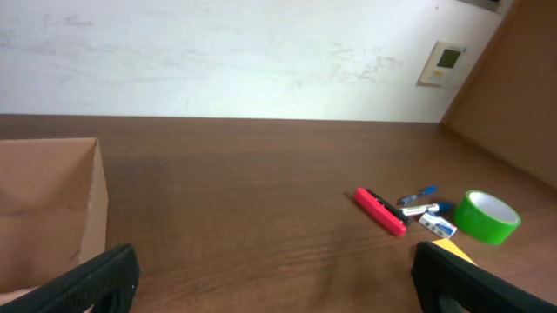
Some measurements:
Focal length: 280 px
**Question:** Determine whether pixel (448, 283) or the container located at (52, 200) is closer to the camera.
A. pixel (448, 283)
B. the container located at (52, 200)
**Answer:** A

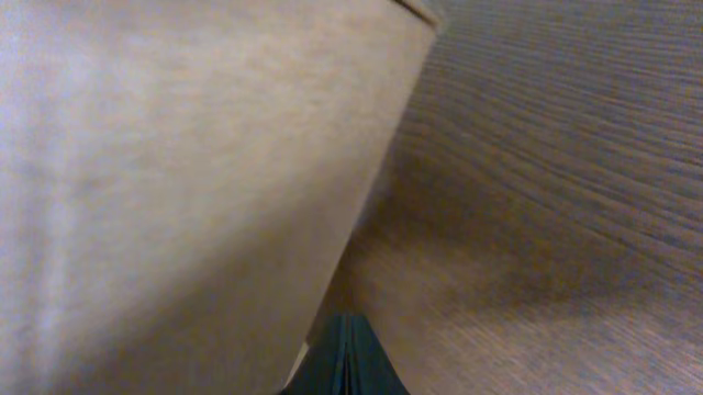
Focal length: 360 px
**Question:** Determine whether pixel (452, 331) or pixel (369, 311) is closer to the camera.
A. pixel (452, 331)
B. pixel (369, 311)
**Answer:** A

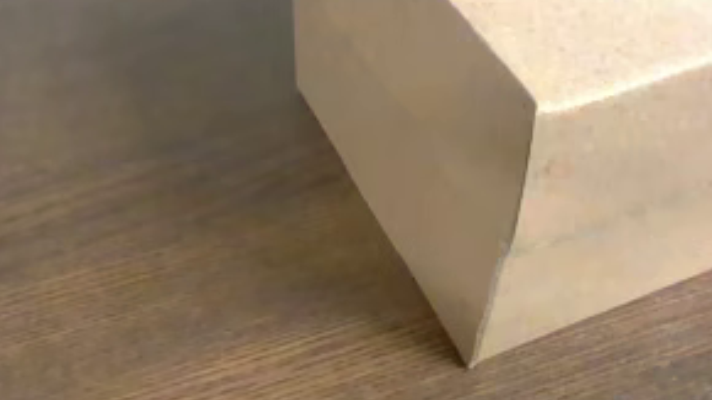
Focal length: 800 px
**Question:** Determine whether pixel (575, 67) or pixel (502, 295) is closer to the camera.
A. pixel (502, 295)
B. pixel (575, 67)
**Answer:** B

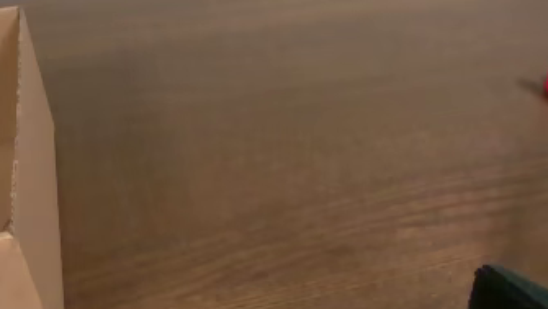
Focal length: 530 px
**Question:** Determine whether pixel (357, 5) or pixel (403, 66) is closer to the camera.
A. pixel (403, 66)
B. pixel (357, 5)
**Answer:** A

